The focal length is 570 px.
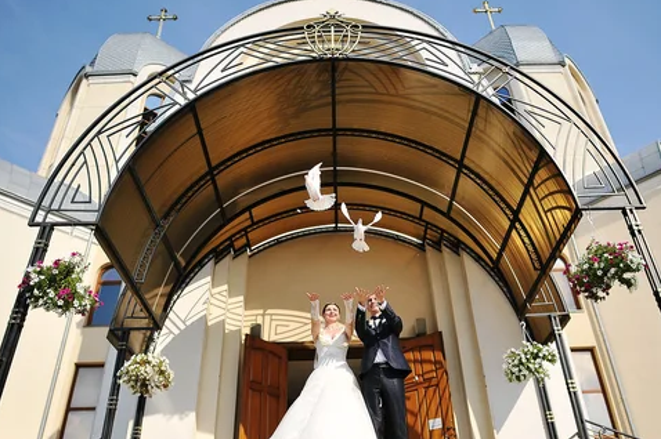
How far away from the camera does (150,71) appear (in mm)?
15305

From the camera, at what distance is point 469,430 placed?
31.3 ft

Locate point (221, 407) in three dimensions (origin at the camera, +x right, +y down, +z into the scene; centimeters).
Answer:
(-186, 323, 970)

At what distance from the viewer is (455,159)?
8901 millimetres

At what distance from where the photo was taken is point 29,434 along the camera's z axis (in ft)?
30.5

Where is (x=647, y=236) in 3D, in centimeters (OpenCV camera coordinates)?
(571, 31, 1006)

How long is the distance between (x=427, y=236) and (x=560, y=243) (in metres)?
3.89

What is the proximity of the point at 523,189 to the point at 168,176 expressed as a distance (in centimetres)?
518

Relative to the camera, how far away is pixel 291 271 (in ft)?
38.1

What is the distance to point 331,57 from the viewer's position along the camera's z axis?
7594 millimetres

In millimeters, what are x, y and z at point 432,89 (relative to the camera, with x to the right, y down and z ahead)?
(1432, -1840, 7950)

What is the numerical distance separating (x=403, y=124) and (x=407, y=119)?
0.55 feet

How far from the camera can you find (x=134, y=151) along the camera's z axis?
23.7ft

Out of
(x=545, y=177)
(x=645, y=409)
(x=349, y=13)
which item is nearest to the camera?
(x=545, y=177)

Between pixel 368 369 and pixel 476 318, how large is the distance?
13.2ft

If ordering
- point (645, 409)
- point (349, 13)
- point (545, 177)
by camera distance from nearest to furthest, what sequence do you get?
1. point (545, 177)
2. point (645, 409)
3. point (349, 13)

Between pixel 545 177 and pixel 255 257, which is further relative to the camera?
pixel 255 257

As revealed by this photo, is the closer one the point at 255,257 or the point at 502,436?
the point at 502,436

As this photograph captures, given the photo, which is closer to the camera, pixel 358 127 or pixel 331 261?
pixel 358 127

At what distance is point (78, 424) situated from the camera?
9.75 meters

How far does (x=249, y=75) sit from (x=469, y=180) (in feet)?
12.7

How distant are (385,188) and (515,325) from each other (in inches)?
132

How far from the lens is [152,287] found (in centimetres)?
866
